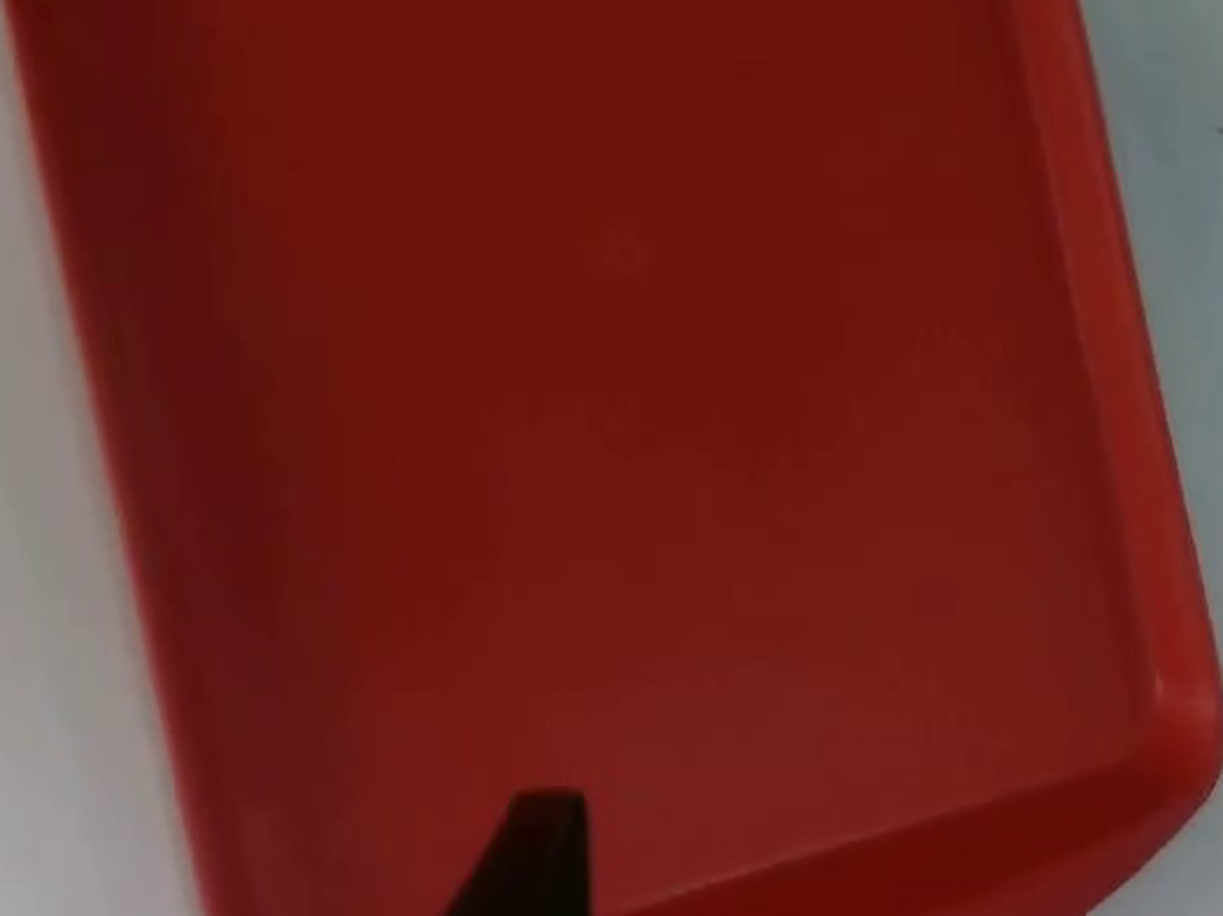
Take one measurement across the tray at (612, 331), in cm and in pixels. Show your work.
Physical span: about 25.6 cm
Edges: (125, 534), (1139, 318)
Apparent span = sqrt((1139 - 125)^2 + (534 - 318)^2) = 1037 px
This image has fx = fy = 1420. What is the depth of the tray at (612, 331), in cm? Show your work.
Distance = focal length * physical span / apparent span = 1420 * 25.6 / 1037 = 35.1 cm
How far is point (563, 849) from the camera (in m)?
0.103
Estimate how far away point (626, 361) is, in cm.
35.0
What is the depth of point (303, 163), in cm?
33.4
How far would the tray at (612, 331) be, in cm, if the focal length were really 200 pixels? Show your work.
Distance = focal length * physical span / apparent span = 200 * 25.6 / 1037 = 4.9 cm
